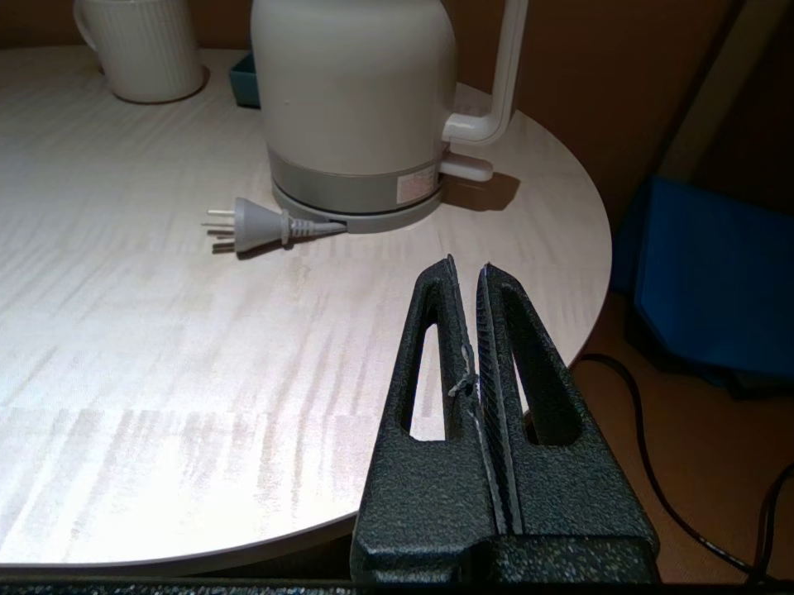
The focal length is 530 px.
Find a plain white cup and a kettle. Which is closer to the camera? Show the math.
Plain white cup: pixel (136, 31), depth ≈ 48.1 cm
Kettle: pixel (353, 56), depth ≈ 30.5 cm
Compare the depths: 30.5 < 48.1
Closer to the camera: kettle
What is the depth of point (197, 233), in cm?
37.9
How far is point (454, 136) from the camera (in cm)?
36.8
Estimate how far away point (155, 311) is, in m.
0.326
